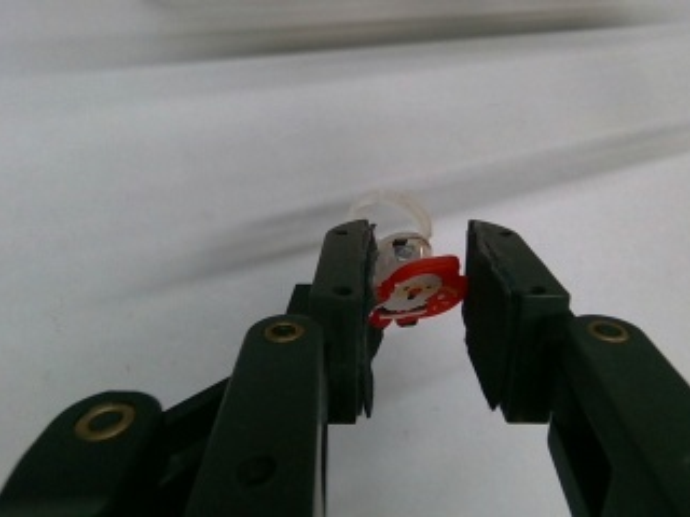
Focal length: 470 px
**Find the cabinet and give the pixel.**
Not in the image

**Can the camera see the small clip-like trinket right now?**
Yes

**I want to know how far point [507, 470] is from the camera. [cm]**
Around 13.9 centimeters

